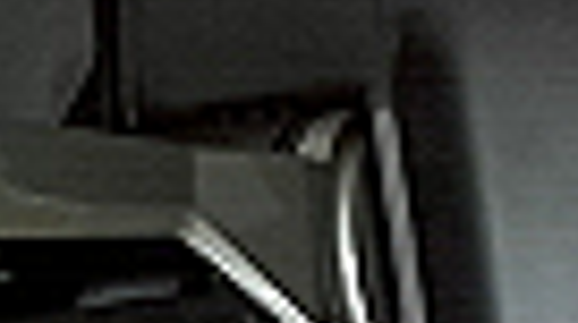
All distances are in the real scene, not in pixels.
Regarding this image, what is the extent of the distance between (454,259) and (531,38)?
11.5 centimetres

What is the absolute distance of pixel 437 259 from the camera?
0.397 metres

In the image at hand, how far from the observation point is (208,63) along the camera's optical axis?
487 millimetres

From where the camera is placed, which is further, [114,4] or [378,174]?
[114,4]

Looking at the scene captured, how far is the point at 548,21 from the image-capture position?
0.380 metres

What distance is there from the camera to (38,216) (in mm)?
214

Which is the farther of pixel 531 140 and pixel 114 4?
pixel 114 4

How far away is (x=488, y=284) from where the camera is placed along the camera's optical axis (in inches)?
15.42

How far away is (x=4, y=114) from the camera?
51.9 centimetres

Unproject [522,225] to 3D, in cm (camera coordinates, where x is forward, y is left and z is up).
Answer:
(38.7, -11.2, -3.0)

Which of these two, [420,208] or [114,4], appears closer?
[420,208]

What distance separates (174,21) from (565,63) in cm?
24.4

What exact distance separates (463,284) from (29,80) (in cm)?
30.7

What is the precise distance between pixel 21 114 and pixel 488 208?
12.19 inches

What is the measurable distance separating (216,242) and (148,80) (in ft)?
0.805

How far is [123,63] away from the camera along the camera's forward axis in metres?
0.504

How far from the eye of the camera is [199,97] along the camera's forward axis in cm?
48.9

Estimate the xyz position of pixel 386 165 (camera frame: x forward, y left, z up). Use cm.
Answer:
(36.4, -4.5, -0.1)

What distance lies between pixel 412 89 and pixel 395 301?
0.346 ft

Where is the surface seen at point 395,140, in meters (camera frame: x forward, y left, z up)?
(0.364, -0.049, 0.011)

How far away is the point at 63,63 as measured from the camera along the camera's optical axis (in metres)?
0.495
